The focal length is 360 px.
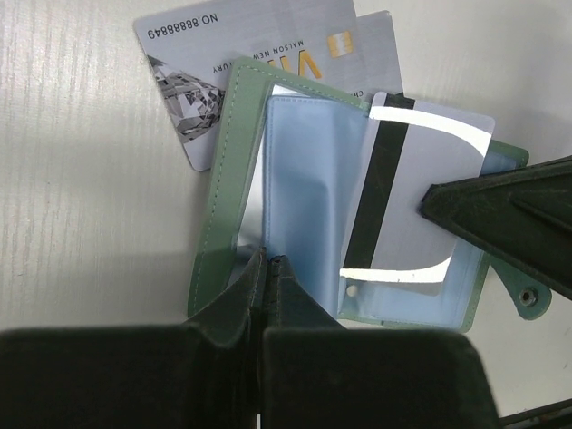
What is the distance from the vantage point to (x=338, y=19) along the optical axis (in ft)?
0.467

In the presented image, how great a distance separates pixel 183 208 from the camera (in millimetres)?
134

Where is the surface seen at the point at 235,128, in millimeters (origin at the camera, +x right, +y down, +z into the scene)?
(-18, -31, 130)

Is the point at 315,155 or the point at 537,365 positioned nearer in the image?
the point at 315,155

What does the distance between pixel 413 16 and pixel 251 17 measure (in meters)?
0.076

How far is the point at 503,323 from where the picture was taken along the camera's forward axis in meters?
0.238

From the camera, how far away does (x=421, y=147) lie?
6.09 inches

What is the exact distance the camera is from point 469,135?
15.7 cm

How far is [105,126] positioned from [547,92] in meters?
0.233

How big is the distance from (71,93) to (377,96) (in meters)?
0.114

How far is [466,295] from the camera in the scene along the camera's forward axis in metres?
0.183

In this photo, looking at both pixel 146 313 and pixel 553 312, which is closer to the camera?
pixel 146 313

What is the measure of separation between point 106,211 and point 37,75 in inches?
1.81

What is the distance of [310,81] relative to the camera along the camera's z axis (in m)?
0.137

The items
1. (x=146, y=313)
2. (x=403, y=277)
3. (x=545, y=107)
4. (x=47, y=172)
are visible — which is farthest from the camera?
(x=545, y=107)

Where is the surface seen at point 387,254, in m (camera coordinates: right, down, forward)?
(0.047, 0.018, 0.163)

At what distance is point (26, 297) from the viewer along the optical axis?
120 millimetres
